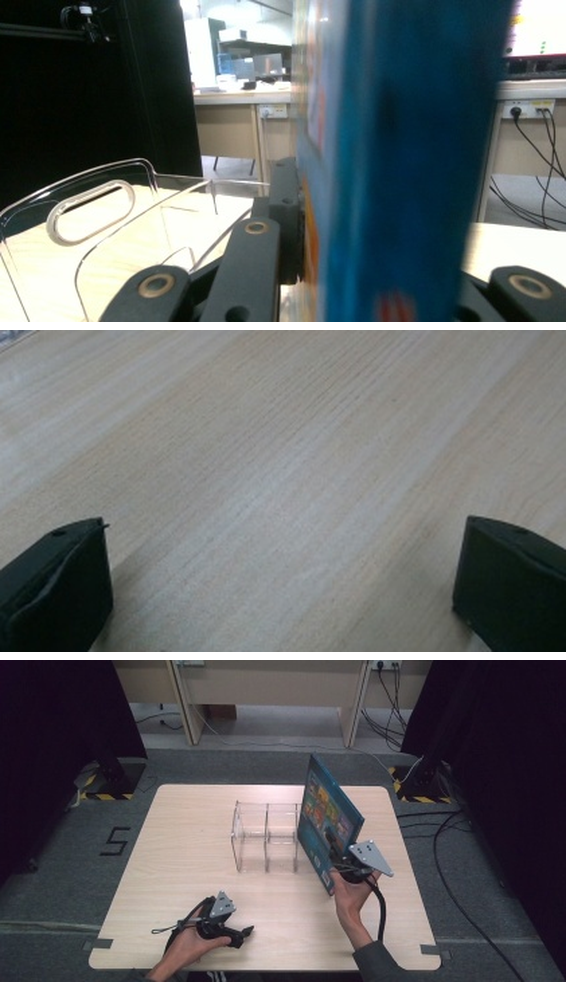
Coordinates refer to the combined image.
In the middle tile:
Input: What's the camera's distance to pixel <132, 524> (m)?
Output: Approximately 0.113 meters.
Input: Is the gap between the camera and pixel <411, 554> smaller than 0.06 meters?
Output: No
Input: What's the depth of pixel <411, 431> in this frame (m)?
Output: About 0.139 meters.
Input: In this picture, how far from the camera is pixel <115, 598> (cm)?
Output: The camera is 10.2 centimeters from pixel <115, 598>.
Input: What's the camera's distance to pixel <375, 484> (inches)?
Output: Maybe 5.0 inches.
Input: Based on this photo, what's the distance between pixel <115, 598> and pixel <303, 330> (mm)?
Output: About 122 millimeters apart.
